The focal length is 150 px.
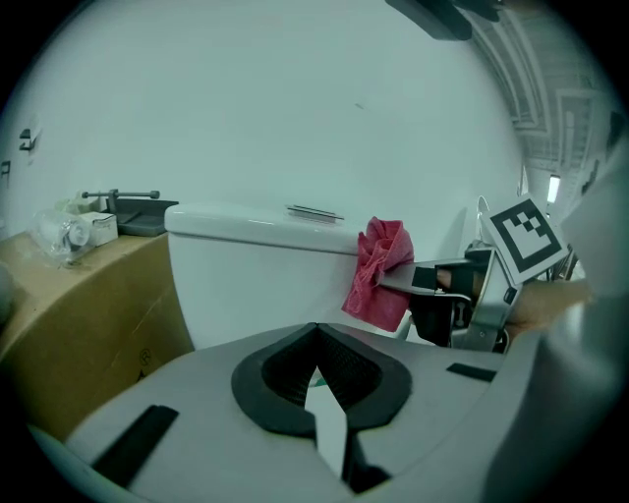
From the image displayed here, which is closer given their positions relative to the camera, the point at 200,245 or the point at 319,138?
the point at 200,245

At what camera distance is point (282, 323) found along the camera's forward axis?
198 millimetres

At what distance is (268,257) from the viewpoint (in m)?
0.16

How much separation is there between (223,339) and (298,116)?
0.48m

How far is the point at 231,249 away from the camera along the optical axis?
14.6 cm

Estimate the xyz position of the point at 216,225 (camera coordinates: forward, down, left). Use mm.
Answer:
(133, -25, 100)

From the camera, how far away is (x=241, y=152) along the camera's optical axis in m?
0.28

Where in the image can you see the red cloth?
(378,269)

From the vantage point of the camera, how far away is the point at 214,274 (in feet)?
0.49

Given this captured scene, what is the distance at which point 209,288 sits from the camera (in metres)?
0.15

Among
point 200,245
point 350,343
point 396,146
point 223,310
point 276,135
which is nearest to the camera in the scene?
point 350,343

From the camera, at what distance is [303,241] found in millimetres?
162

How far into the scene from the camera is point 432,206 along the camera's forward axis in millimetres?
476

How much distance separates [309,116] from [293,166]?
5.42 inches

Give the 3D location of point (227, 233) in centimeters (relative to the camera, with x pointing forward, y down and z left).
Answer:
(13.8, -1.7, 9.0)

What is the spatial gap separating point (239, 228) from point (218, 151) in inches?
11.06

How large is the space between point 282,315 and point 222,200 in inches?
11.55
